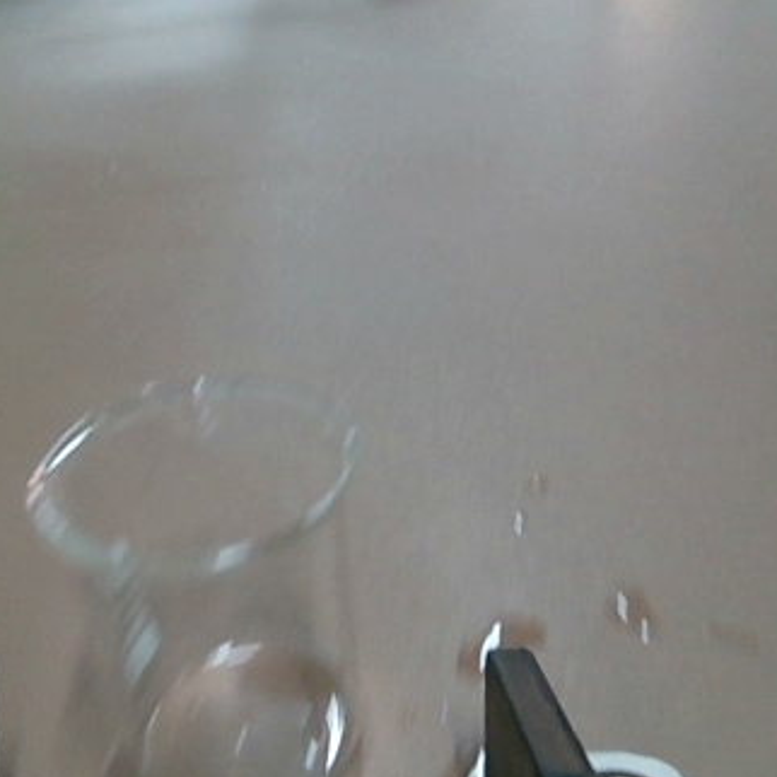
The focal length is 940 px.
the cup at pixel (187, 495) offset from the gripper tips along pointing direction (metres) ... 0.07
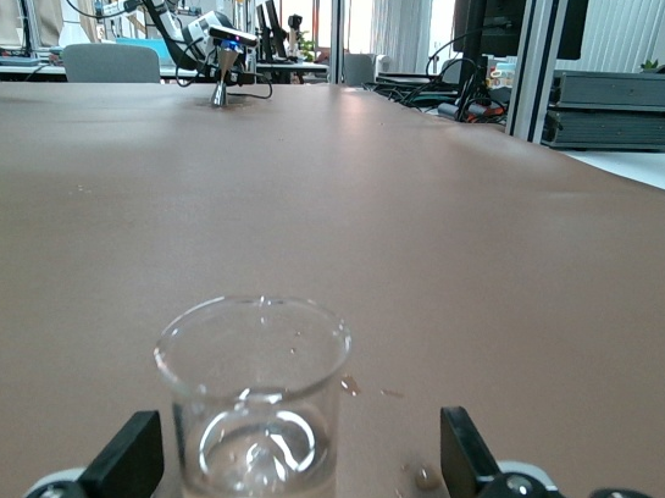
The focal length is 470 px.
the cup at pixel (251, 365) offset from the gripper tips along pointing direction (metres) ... 0.04
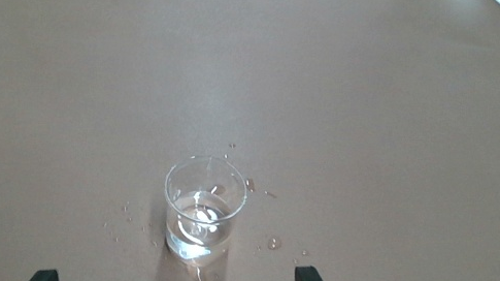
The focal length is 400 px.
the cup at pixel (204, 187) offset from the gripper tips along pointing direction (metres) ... 0.15
